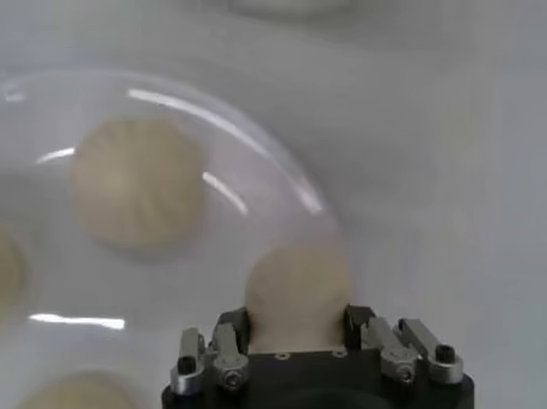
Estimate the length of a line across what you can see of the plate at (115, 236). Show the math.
True size ≈ 19.6 cm
Edge pixels: (115, 72), (115, 373)
Size in the image = 373 - 72 = 301 px
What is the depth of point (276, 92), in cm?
29.8
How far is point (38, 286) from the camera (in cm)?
25.0
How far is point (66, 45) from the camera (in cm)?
26.5
